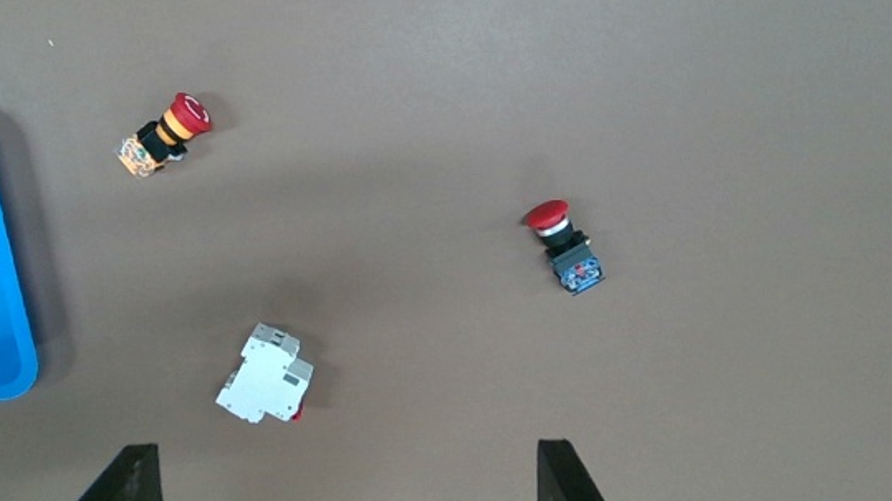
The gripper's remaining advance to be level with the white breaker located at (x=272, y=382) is 392 millimetres.
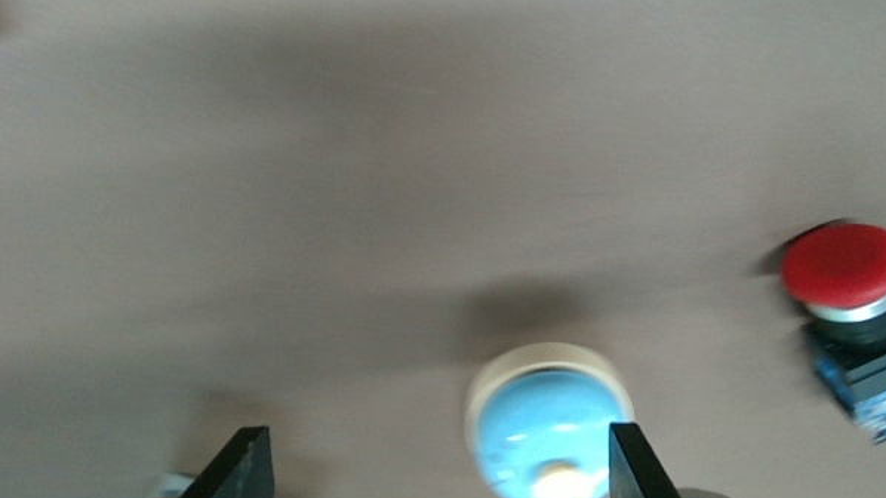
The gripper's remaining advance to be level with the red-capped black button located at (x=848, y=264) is 26 millimetres.
